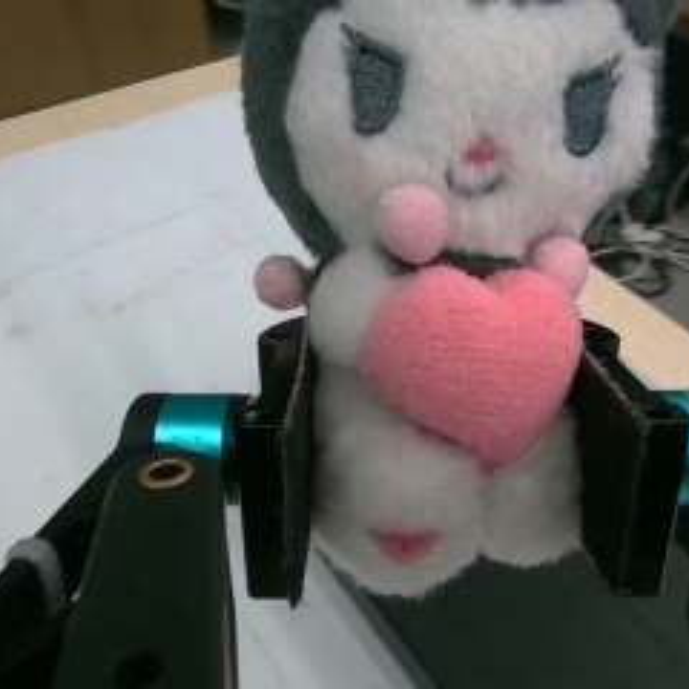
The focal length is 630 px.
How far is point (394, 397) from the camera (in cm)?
8.1
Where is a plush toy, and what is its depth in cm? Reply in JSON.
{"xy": [449, 116], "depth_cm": 7.5}
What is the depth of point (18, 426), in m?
0.304
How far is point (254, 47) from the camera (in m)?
0.083
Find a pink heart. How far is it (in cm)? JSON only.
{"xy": [472, 351], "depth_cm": 7.7}
